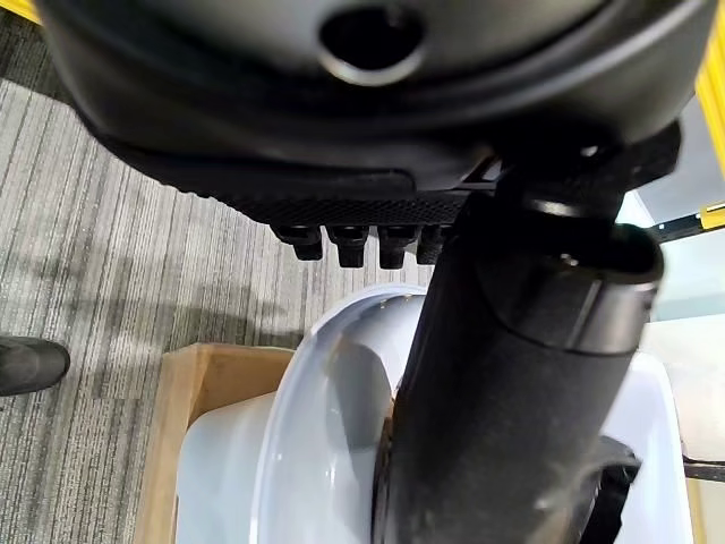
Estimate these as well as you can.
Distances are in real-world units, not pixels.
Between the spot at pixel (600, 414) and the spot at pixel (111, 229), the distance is 0.584 m.
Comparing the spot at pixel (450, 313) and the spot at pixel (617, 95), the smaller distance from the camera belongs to the spot at pixel (617, 95).
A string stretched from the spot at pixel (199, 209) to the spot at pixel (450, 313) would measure 0.570 m.
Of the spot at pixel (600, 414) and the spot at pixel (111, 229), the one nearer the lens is the spot at pixel (600, 414).
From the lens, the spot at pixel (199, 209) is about 0.539 m away.
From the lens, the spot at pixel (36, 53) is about 0.451 m away.
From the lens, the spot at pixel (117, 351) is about 0.450 m away.
